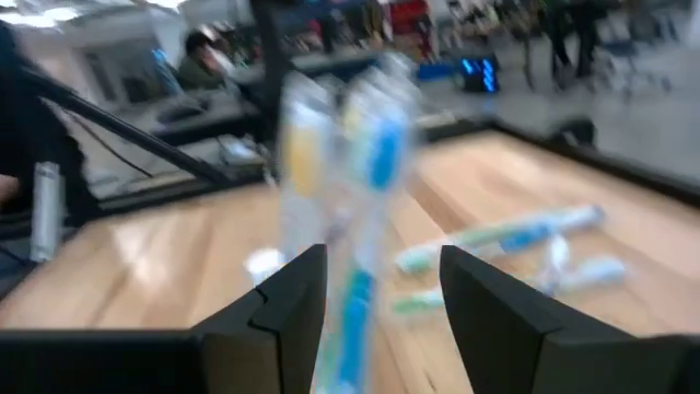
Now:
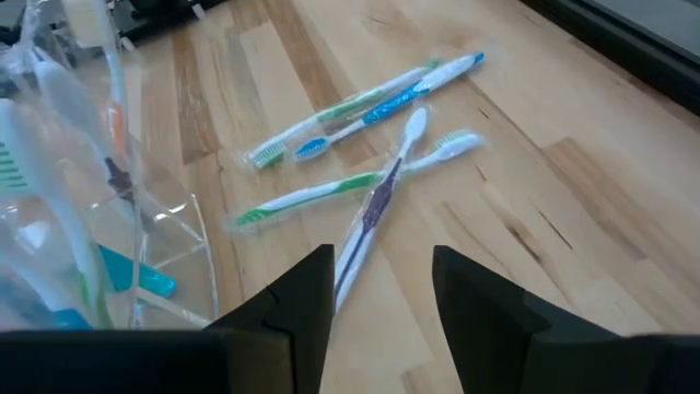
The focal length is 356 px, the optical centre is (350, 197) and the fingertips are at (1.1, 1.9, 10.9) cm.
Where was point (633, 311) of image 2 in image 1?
out of view
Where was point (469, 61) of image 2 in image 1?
[594, 214]
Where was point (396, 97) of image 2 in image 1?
[530, 234]
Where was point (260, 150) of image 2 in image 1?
[403, 257]
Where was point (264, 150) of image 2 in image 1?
[407, 258]
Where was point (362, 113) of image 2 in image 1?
[500, 242]
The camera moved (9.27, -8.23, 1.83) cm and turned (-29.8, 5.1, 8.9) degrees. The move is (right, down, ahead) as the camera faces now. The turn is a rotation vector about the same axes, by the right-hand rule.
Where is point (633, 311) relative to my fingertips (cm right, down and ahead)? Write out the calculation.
In image 1: out of view, so can't triangulate
Depth by eye ≈ 18.2 cm
Right of the camera ≈ 14.6 cm
Down from the camera ≈ 5.9 cm
From the fingertips = (right, down, depth) - fingertips = (14.6, 5.9, 18.2) - (1.1, 1.9, 10.9) = (13.5, 4.0, 7.3) cm
Between the fingers? no
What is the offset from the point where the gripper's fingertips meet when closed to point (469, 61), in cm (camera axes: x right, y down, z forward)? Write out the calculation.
In image 1: (594, 214)
Lens distortion: small
With the camera's turn undone = (594, 214) rotated by (29.8, -5.1, -8.9) degrees = (566, -21)
Parallax in x = 566 - 469 = 97 px
Pixels from centre = 566 - 350 = 216 px
Depth = (focal length * move right - pixels from centre * move ahead) / parallax = (356 * 9.27 - 216 * 1.83) / 97 = (3300.12 - 395.28) / 97 = 2904.84 / 97 = 29.9 cm
Right of the camera = (x - centre x) * depth / focal length = (469 - 350) * 29.9 / 356 = 10.0 cm
Down from the camera = (y - centre y) * depth / focal length = (61 - 197) * 29.9 / 356 = -11.4 cm
From the fingertips = (right, down, depth) - fingertips = (10.0, -11.4, 29.9) - (1.1, 1.9, 10.9) = (8.9, -13.3, 19.0) cm
Between the fingers? no
